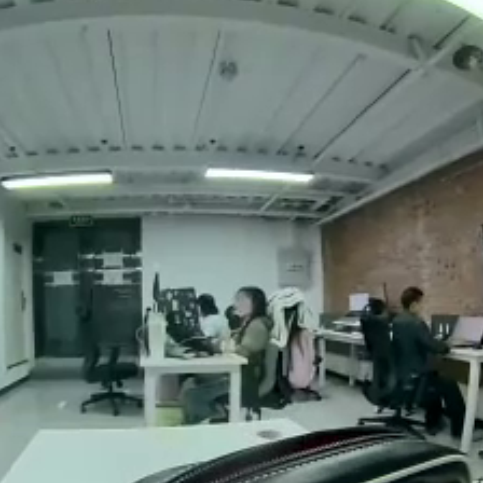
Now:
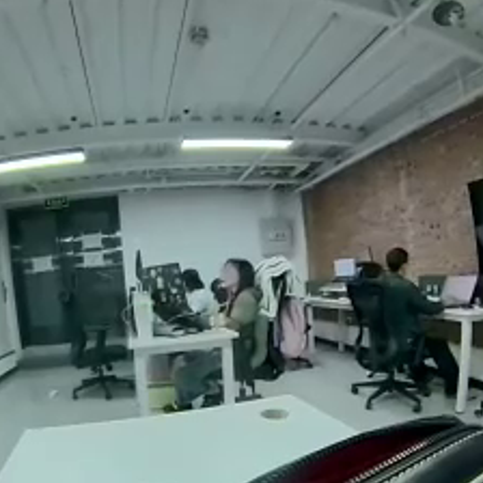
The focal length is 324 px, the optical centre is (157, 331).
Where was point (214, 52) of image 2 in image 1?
[242, 87]
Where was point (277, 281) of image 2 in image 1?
[289, 311]
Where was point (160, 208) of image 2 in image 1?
[181, 232]
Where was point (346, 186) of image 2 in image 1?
[364, 222]
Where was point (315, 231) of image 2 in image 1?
[332, 265]
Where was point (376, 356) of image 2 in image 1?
[377, 390]
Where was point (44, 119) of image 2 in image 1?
[75, 139]
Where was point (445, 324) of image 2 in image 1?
[454, 364]
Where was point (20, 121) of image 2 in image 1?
[53, 140]
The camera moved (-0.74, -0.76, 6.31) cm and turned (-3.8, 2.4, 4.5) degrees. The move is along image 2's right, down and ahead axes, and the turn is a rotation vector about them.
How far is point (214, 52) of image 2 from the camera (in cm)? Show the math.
Match in image 1: (242, 87)
Lens distortion: too large to triangulate
Estimated depth ≈ 208.7 cm
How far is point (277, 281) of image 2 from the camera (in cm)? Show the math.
Match in image 1: (289, 311)
Lens distortion: too large to triangulate
Estimated depth ≈ 209.0 cm
